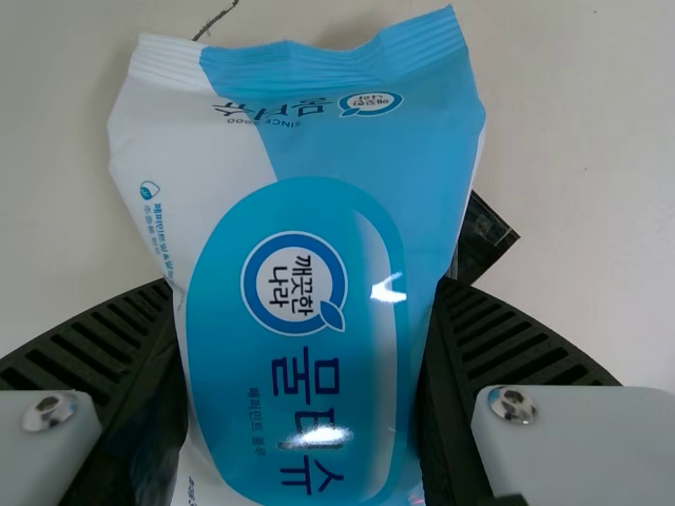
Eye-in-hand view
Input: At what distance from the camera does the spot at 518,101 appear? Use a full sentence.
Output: The estimated depth of the spot at 518,101 from the camera is 11.8 cm.
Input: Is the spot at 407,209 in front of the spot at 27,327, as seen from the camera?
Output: Yes
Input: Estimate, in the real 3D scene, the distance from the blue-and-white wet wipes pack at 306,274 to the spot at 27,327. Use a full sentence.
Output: Taking depth into account, the blue-and-white wet wipes pack at 306,274 and the spot at 27,327 are 11.5 cm apart.
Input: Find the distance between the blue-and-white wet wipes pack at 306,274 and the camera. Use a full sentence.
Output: The estimated depth of the blue-and-white wet wipes pack at 306,274 from the camera is 8.1 cm.
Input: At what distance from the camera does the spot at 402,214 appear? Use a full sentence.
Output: The spot at 402,214 appears at a camera distance of 8.3 cm.
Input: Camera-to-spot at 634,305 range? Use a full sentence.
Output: The range from the camera to the spot at 634,305 is 13.5 cm.
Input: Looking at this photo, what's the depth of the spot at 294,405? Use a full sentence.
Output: Measured from the camera, the spot at 294,405 is 8.4 cm away.
